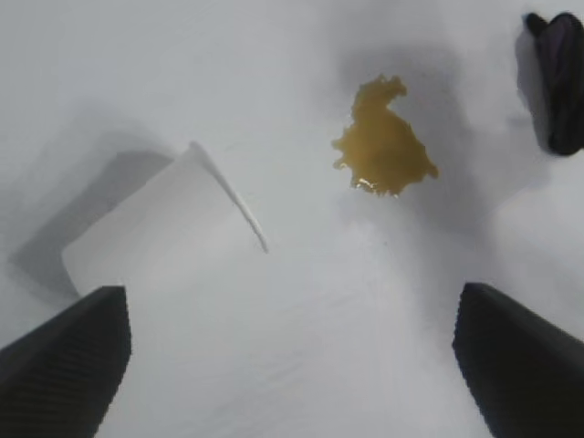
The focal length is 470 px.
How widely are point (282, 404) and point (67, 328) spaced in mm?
203

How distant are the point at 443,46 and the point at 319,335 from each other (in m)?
0.214

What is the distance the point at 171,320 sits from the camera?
0.825 ft

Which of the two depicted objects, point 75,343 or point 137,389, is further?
point 137,389

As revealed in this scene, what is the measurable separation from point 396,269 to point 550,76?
17.0 centimetres

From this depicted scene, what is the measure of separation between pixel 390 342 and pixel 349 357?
3.0 centimetres

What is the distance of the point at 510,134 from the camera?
34.5cm

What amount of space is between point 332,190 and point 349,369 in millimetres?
111

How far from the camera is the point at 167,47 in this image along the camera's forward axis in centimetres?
25.7

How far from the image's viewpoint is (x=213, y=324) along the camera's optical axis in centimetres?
25.9

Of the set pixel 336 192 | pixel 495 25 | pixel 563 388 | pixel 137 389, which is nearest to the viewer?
pixel 563 388

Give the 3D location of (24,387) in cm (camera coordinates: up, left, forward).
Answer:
(-2.9, 4.5, 7.8)

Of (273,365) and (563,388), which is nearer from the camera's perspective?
(563,388)

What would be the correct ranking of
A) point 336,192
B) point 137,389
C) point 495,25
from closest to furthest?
point 137,389, point 336,192, point 495,25

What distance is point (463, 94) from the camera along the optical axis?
0.334 meters

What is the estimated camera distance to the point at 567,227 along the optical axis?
0.359 metres

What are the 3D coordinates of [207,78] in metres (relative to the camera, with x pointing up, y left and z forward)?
(0.072, 0.051, 0.265)

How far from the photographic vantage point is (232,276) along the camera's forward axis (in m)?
0.265

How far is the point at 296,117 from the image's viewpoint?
0.937 ft

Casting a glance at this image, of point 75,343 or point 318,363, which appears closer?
point 75,343

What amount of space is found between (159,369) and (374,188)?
0.544 ft

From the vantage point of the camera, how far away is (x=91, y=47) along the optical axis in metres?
0.242

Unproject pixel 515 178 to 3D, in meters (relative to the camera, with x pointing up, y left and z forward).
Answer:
(0.021, -0.158, 0.345)
